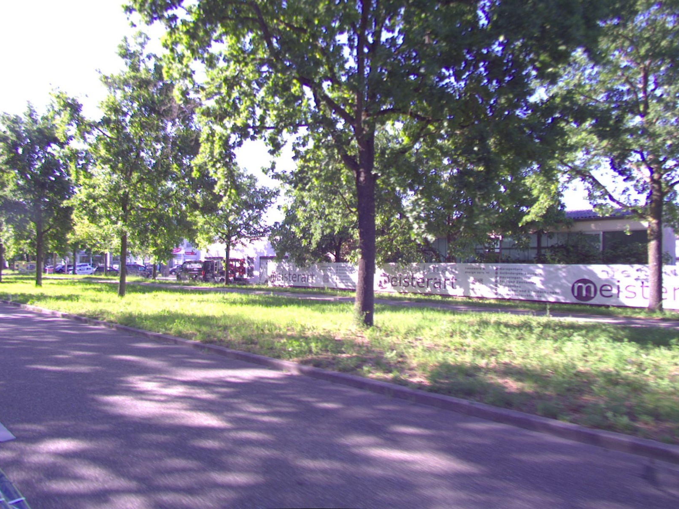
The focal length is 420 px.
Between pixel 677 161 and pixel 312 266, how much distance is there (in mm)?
19041

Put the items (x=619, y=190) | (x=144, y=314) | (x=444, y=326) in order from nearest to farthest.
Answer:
(x=444, y=326) < (x=144, y=314) < (x=619, y=190)

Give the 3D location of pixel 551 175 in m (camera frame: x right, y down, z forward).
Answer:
(4.08, -1.48, 8.40)

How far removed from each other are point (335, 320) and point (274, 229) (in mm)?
21778

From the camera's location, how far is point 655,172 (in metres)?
13.7

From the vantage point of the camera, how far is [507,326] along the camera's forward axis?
926cm

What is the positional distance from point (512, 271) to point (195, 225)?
14171 millimetres

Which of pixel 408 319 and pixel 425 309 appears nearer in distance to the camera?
pixel 408 319

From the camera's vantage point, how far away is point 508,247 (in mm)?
24951

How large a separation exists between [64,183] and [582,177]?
25.2 metres

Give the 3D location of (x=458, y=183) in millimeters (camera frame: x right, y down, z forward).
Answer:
(2153, -1258, 7793)

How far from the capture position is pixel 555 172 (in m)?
8.41

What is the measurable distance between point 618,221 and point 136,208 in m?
22.1

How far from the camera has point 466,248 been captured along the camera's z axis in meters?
20.1

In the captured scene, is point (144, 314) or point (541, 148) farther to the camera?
point (144, 314)

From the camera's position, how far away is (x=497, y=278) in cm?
2011

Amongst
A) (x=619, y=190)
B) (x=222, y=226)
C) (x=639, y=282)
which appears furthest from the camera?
(x=222, y=226)

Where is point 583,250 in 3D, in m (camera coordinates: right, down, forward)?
(12.47, -0.18, 22.36)

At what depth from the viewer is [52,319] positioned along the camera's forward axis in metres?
11.8

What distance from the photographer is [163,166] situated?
15589 millimetres

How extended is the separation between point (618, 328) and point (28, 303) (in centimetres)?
1827

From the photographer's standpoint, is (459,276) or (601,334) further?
(459,276)

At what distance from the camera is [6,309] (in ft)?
47.5
